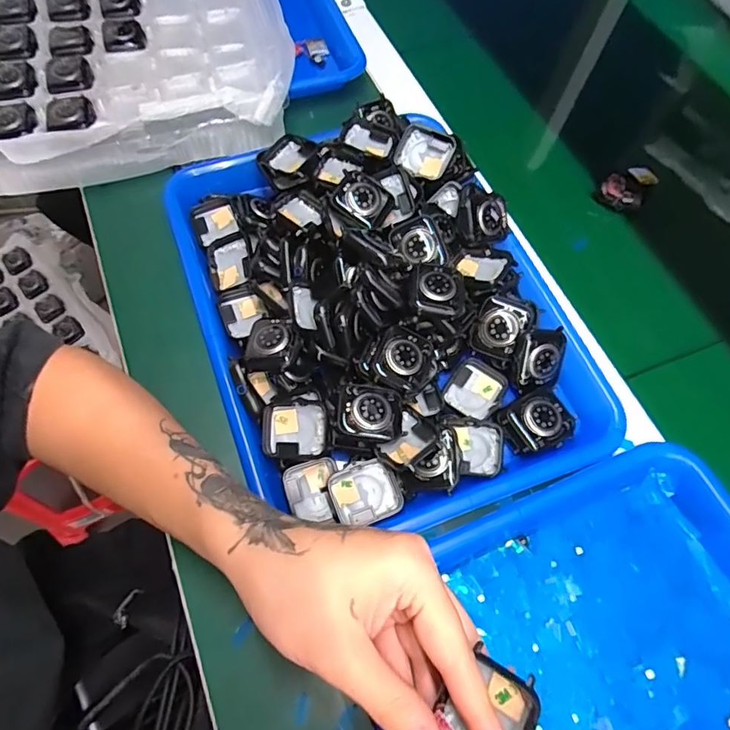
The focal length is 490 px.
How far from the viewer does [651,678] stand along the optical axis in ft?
0.943

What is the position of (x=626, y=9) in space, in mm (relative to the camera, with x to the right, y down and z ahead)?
(362, -495, 714)

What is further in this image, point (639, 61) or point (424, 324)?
point (639, 61)

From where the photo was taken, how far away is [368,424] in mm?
306

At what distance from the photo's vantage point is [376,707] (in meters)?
0.202

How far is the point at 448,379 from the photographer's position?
14.12 inches

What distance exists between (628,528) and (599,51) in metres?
0.760

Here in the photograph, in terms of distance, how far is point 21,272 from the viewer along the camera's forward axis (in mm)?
714

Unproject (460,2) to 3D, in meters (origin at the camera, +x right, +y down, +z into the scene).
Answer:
(0.130, -0.499, 0.693)

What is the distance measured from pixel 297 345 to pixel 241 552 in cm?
14.5

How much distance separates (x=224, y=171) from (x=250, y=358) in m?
0.185

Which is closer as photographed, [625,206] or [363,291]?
[363,291]

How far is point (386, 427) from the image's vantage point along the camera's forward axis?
308 millimetres

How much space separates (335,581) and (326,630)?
0.020 m

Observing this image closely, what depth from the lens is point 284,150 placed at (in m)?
0.398

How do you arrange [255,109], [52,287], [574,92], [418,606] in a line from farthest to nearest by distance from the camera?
[574,92] → [52,287] → [255,109] → [418,606]

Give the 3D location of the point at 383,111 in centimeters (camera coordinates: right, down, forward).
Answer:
(1.5, -21.4, 42.1)

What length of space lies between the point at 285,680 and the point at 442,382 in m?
0.216

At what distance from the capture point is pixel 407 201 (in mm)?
373

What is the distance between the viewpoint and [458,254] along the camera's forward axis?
0.375m

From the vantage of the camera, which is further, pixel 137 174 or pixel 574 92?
pixel 574 92

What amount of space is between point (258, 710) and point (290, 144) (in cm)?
39.7

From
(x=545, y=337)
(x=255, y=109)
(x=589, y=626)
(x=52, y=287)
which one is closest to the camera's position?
(x=589, y=626)
